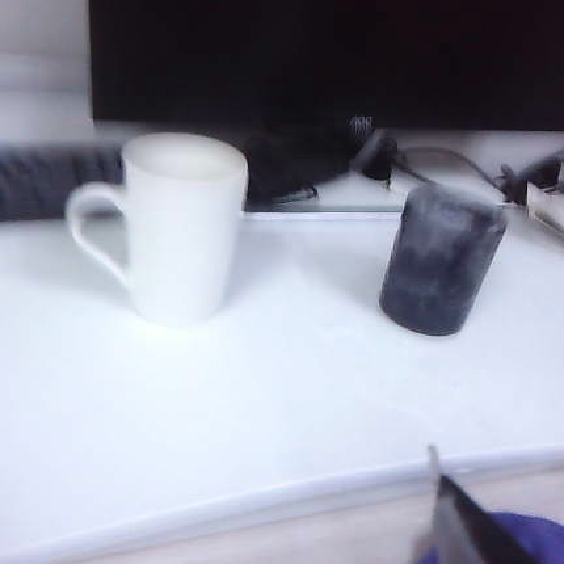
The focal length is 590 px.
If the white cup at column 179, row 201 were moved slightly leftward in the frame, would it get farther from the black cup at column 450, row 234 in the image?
yes
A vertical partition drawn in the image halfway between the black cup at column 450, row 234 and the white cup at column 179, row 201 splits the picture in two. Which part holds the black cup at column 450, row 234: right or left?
right
